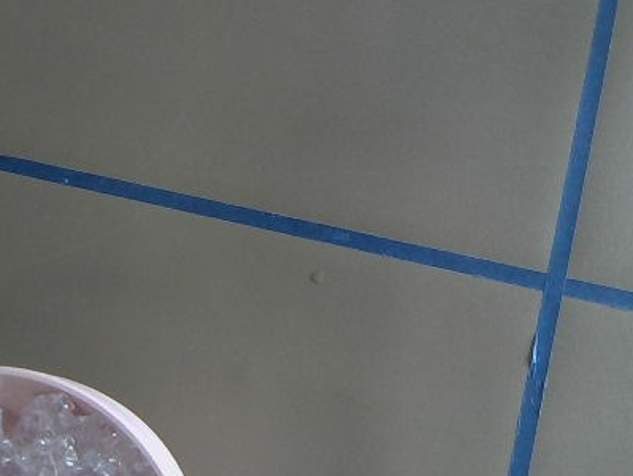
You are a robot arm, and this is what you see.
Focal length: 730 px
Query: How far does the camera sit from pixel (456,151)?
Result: 418 millimeters
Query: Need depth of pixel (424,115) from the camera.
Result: 422 millimeters
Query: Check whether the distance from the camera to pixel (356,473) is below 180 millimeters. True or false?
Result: false
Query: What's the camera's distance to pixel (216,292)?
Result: 428 millimeters
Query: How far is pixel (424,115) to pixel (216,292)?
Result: 158 millimeters
